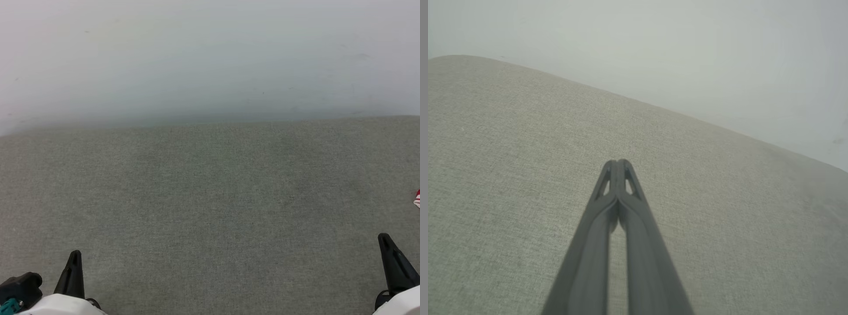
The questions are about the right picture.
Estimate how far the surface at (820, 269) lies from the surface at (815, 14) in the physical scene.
59.8 cm
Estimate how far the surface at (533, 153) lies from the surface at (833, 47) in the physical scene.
78.2 cm
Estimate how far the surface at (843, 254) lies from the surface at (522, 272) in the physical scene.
40.2 cm
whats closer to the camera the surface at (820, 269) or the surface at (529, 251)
the surface at (529, 251)
